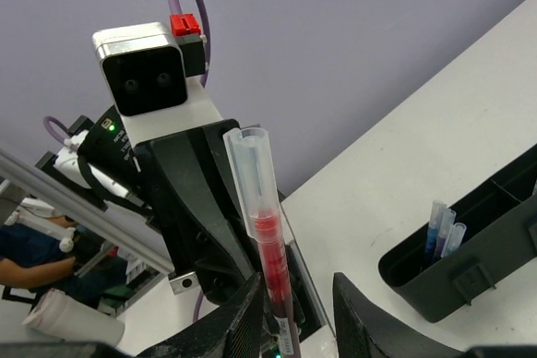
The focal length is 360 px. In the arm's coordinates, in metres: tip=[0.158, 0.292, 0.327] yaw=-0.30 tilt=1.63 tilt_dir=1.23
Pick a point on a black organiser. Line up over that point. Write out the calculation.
Black organiser: pixel (480, 240)
Going straight down, the gripper lands at: (299, 270)
Gap right in the image ≈ 0.056 m
Gap up in the image ≈ 0.151 m
Image right, in the arm's axes = (cos(yaw), sin(yaw)) = (cos(-0.30), sin(-0.30)) = (0.955, -0.296)
Image up, in the arm's axes = (-sin(yaw), cos(yaw)) = (0.296, 0.955)
Move = gap right × image right + gap up × image up = 0.056 × (0.955, -0.296) + 0.151 × (0.296, 0.955) = (0.098, 0.128) m
Goal = tip + move = (0.158, 0.292) + (0.098, 0.128) = (0.256, 0.420) m
Length of the move = √(0.098² + 0.128²) = 0.161 m
Already lined up (within 0.02 m)? 0.161 ≥ 0.02, so no
